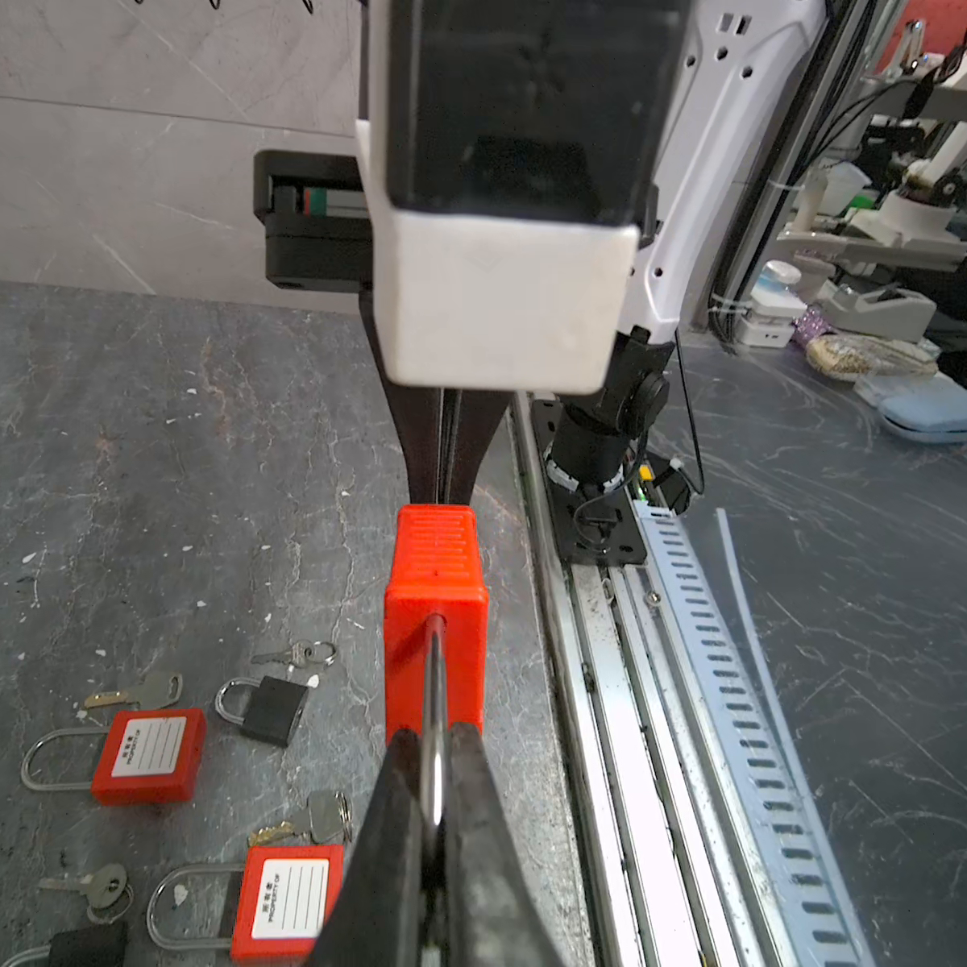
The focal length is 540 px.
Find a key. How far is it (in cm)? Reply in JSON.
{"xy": [310, 653], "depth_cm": 35.0}
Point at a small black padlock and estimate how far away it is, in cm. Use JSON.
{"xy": [278, 699], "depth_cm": 31.9}
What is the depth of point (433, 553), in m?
0.12
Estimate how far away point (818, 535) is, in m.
0.47
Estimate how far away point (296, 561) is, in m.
0.41
